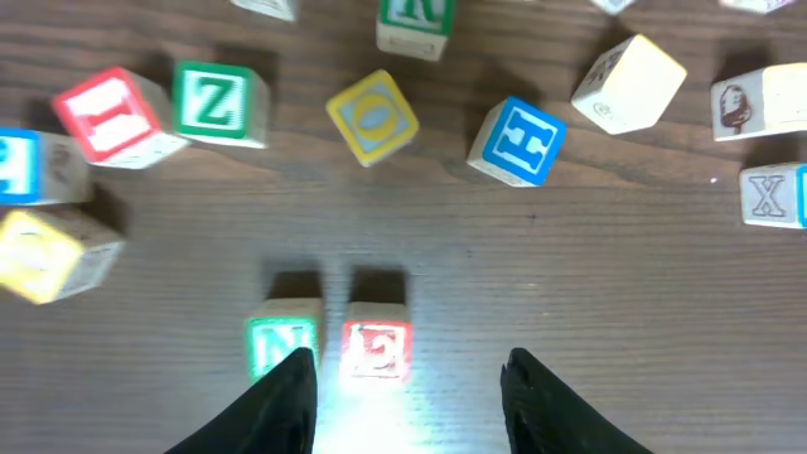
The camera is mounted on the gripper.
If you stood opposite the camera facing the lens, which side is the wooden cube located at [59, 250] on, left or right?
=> Right
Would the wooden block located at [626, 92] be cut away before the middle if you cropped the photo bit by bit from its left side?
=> No
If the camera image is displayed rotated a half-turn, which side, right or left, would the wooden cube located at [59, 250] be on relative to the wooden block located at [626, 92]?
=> Right
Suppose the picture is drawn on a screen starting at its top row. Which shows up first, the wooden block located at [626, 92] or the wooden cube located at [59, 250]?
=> The wooden block
